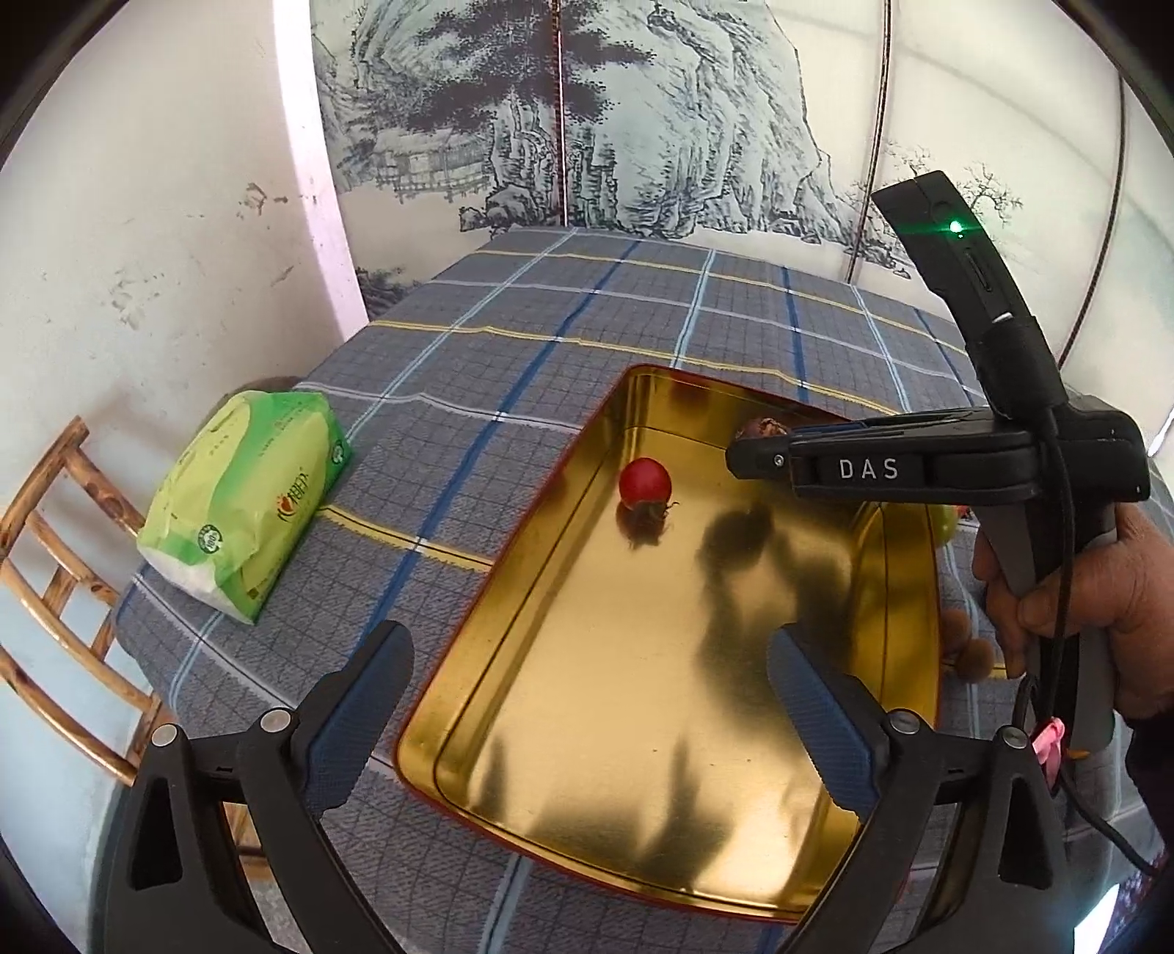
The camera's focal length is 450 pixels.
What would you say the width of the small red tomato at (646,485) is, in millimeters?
27 millimetres

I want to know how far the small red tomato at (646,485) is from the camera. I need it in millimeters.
221 millimetres

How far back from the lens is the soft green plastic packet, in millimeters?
179 millimetres

